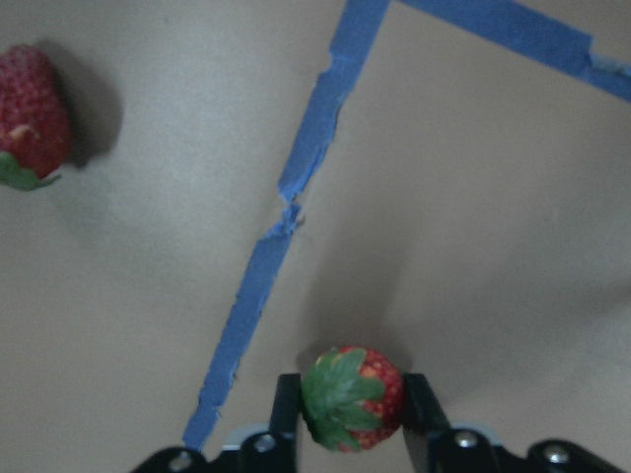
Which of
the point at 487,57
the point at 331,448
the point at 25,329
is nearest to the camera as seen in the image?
the point at 487,57

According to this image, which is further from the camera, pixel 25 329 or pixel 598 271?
pixel 25 329

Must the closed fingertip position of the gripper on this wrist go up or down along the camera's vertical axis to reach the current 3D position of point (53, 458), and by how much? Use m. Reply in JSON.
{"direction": "down", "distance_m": 0.033}

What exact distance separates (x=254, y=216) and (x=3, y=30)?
0.276ft

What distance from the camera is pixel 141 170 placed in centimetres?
13.4

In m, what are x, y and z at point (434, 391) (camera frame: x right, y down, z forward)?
(0.040, 0.052, 0.155)

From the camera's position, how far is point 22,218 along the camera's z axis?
0.144m

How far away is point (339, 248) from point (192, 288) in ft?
0.164

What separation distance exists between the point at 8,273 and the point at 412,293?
134 mm

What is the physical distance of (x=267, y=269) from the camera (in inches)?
5.62

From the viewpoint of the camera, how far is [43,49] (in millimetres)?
124

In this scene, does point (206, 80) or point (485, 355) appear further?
point (485, 355)

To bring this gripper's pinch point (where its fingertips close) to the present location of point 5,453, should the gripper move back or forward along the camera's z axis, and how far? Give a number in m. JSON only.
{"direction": "forward", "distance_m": 0.029}

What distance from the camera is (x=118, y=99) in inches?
4.99

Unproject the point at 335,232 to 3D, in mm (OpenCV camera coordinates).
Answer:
(6, -2, 136)

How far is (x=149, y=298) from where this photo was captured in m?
0.151

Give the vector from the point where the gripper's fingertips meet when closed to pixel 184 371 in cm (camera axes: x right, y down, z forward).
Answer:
(-5.9, -1.1, 0.2)

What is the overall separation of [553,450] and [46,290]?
0.157m

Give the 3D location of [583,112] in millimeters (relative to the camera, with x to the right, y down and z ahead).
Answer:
(68, -32, 116)

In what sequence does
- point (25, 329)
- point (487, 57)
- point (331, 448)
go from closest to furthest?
point (487, 57)
point (331, 448)
point (25, 329)

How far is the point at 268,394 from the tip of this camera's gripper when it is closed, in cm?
3.0

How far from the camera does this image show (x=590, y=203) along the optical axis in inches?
4.92

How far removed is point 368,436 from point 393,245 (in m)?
0.055

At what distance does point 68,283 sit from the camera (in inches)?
6.00

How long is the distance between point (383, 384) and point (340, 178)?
61 mm

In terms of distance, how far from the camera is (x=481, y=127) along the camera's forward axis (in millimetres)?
120
